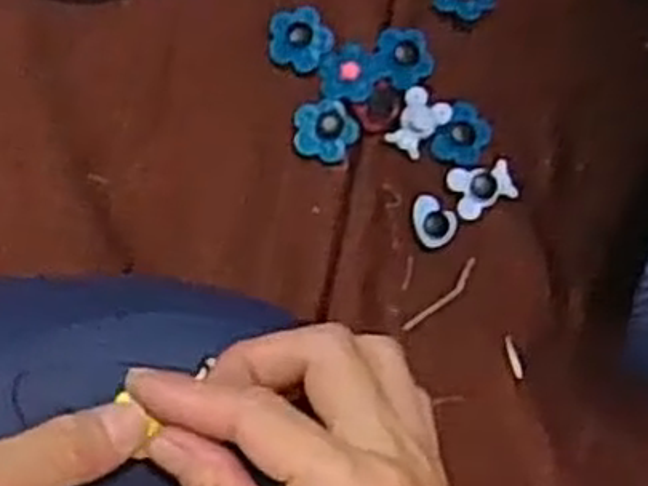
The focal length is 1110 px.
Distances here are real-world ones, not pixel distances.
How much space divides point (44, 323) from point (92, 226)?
8.9 centimetres

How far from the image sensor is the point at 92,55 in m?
0.431

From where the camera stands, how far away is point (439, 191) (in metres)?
0.459

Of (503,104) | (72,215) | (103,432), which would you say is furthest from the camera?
(503,104)

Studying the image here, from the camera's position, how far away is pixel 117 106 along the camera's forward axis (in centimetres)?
43.2

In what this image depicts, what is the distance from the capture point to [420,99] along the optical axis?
18.08 inches

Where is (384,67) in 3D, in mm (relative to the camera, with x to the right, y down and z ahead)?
(24, -70, 457)

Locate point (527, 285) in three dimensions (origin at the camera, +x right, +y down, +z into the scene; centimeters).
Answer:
(8.3, 1.8, 46.7)

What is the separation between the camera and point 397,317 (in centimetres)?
45.0

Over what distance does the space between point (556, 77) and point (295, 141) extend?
117mm

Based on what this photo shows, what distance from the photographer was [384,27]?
46.5cm

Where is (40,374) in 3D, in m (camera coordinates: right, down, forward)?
(-0.085, 0.040, 0.326)

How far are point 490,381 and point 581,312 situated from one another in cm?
5.1

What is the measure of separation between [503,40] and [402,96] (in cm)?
5.4

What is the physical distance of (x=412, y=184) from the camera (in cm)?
45.7

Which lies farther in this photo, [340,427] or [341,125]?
[341,125]

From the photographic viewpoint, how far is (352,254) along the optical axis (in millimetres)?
448

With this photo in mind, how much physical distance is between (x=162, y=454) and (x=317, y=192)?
155mm

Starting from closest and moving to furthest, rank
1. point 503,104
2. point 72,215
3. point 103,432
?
point 103,432, point 72,215, point 503,104

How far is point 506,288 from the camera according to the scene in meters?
0.464

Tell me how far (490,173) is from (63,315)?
198 mm

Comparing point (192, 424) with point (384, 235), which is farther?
point (384, 235)
